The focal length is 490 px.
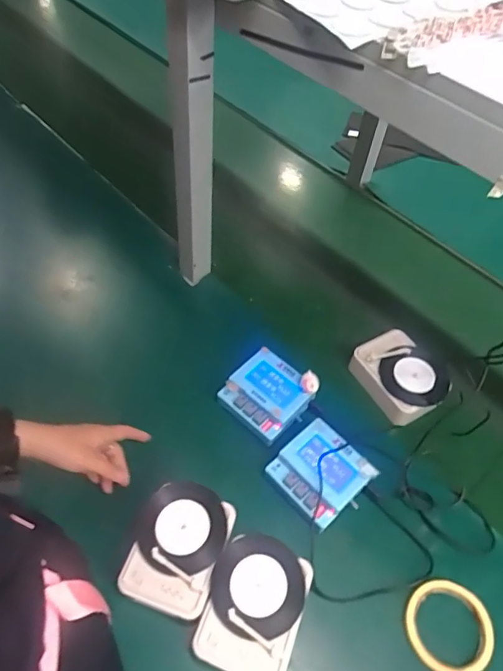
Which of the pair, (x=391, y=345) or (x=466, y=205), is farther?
(x=466, y=205)

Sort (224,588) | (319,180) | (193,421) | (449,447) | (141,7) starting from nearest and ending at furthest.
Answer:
(224,588) → (449,447) → (193,421) → (319,180) → (141,7)

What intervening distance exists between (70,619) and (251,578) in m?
0.197

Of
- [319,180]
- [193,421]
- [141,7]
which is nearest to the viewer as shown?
[193,421]

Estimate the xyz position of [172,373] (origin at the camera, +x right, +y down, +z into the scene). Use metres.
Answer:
(-0.160, 0.077, 0.982)

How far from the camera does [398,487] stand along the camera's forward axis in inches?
25.25

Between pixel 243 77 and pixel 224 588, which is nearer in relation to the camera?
pixel 224 588

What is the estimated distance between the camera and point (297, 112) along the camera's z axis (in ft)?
4.010

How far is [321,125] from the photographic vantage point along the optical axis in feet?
3.912

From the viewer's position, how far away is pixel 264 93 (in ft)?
4.145

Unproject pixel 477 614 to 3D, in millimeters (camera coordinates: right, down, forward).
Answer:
(256, 315, 552)

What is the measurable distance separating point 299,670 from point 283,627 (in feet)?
0.217

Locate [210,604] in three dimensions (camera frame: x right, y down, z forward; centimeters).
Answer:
(-4.3, 28.2, 51.3)

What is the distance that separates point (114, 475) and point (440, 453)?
0.437m

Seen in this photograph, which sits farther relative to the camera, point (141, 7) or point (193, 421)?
point (141, 7)

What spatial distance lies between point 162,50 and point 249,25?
2.965ft

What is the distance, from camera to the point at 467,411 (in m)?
0.691

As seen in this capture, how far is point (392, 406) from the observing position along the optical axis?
69.6 centimetres

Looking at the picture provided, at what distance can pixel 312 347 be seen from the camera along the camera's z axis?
33.55 inches

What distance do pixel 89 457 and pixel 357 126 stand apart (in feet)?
3.088

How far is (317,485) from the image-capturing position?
600mm

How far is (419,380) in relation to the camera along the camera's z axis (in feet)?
2.320

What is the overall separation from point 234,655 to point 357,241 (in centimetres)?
83.1
